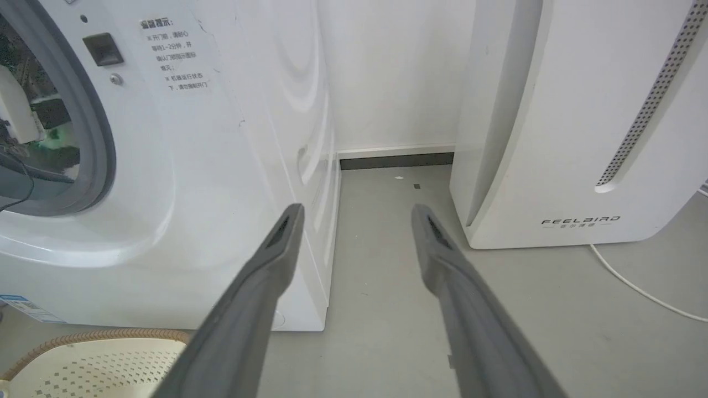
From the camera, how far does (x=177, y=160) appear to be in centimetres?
23.9

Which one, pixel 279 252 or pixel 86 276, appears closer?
pixel 279 252

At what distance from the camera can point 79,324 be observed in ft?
1.687

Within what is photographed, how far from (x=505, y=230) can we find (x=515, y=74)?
298 mm

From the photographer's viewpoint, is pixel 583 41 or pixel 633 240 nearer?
pixel 583 41

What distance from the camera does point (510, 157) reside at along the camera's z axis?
0.412 meters

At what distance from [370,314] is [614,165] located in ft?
1.568

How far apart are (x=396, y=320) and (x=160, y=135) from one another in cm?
46.4

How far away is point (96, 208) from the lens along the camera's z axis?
31.6cm

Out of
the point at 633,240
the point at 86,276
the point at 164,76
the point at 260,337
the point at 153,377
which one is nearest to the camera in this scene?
the point at 260,337

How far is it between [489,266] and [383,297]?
234 mm

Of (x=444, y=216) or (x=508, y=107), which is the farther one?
(x=444, y=216)

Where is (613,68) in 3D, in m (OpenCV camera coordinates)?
(0.313, -0.152, 0.312)

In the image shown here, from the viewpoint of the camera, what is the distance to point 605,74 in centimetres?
31.8

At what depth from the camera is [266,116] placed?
10.17 inches

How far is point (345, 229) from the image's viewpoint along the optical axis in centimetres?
68.9

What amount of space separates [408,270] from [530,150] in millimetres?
324

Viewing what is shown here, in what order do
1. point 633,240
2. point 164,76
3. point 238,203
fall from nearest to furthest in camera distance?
point 164,76, point 238,203, point 633,240

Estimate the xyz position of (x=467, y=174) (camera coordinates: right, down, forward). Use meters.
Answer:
(0.234, -0.044, 0.555)

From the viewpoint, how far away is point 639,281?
1.645 feet

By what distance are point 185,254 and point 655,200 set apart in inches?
29.79

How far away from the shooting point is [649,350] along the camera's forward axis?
0.413 m

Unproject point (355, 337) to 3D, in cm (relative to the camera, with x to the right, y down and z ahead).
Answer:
(0.7, 25.6, 48.9)
